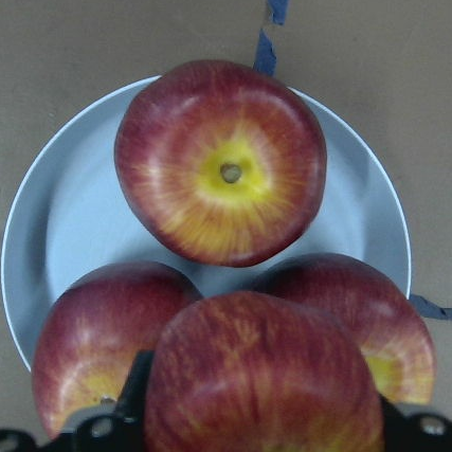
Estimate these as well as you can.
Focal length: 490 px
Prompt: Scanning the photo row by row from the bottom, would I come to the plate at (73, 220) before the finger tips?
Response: No.

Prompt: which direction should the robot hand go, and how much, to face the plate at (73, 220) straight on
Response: It needs 0.072 m left and 0.041 m up.

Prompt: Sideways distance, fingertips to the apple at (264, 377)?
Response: Looks like 0.002 m right.

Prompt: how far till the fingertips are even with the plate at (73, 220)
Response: The plate at (73, 220) is 0.071 m ahead.

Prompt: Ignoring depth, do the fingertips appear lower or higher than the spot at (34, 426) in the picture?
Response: The fingertips are higher in the picture.

